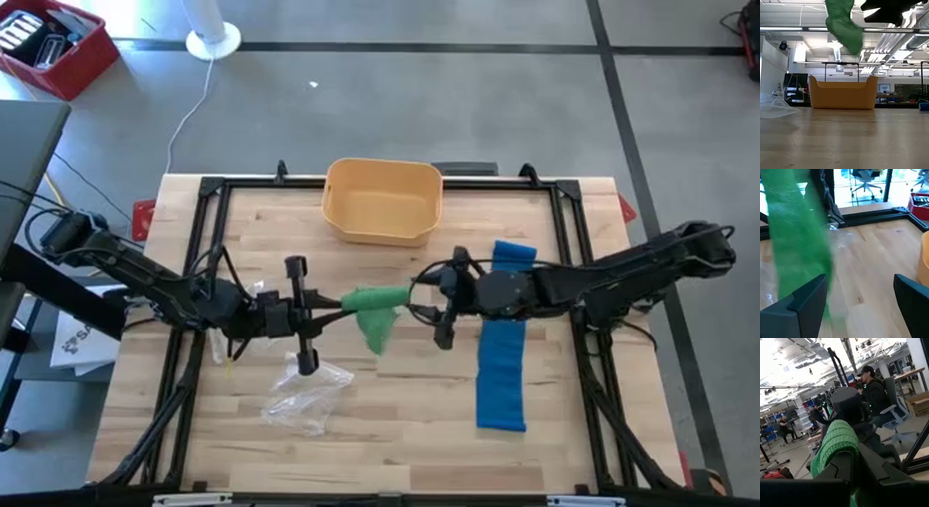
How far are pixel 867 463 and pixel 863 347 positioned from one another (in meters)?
5.73

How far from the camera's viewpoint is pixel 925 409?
3.44m

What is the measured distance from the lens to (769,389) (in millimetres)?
5097

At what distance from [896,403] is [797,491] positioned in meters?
2.42

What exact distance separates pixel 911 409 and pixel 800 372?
378.5 centimetres

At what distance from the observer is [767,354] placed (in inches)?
156.94

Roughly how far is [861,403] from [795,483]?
0.29 meters

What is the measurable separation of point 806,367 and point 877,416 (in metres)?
3.85

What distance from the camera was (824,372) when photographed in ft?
17.47

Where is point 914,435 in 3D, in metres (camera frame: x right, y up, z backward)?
(1.195, -0.230, -2.631)

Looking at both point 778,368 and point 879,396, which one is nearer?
point 879,396

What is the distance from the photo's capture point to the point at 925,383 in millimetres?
4151

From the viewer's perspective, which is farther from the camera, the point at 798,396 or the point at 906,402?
the point at 798,396

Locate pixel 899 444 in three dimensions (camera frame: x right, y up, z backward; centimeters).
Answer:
(94.6, -38.4, -263.1)

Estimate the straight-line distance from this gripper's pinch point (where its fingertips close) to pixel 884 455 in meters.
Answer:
0.14

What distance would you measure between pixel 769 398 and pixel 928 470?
18.127 feet

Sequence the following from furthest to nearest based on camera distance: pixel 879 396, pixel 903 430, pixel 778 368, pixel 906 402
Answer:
pixel 778 368, pixel 906 402, pixel 903 430, pixel 879 396

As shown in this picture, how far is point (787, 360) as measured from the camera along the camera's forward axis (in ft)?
15.62

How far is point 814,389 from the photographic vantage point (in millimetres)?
5432

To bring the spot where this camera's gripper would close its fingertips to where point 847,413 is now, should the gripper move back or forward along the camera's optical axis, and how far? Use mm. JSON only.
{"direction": "forward", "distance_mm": 191}

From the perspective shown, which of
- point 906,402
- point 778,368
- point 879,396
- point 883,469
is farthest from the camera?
point 778,368

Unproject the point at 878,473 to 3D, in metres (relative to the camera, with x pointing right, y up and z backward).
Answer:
(0.014, -0.021, -0.065)

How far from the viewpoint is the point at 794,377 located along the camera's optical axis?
17.121 ft

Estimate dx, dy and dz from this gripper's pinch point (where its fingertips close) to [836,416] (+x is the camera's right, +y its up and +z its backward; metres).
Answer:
(-0.023, 0.033, -0.206)

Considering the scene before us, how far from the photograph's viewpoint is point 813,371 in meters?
5.27

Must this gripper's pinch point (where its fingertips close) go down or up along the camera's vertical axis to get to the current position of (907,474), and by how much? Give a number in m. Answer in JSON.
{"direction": "down", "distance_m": 0.189}
